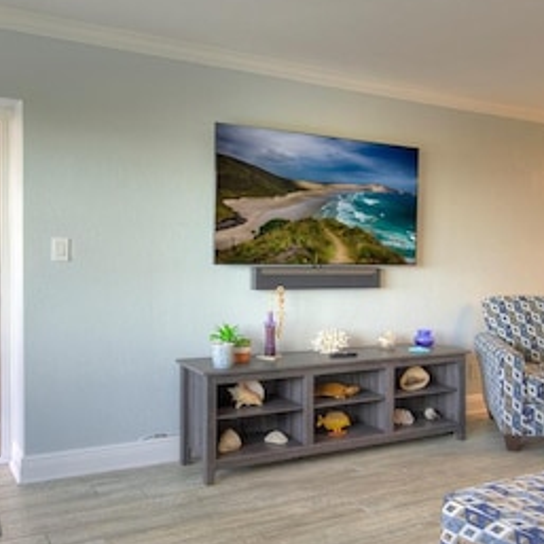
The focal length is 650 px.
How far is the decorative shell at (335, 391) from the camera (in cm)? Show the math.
Edge pixels: (315, 389), (360, 391)
Real size ≈ 26.6 cm
Apparent size = sqrt((360 - 315)^2 + (391 - 389)^2) = 45 px
Depth = focal length * real size / apparent size = 650 * 26.6 / 45 = 384.2 cm
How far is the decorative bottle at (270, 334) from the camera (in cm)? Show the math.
Edge pixels: (271, 311), (270, 357)
Real size ≈ 27.1 cm
Apparent size = sqrt((271 - 270)^2 + (357 - 311)^2) = 46 px
Depth = focal length * real size / apparent size = 650 * 27.1 / 46 = 382.9 cm
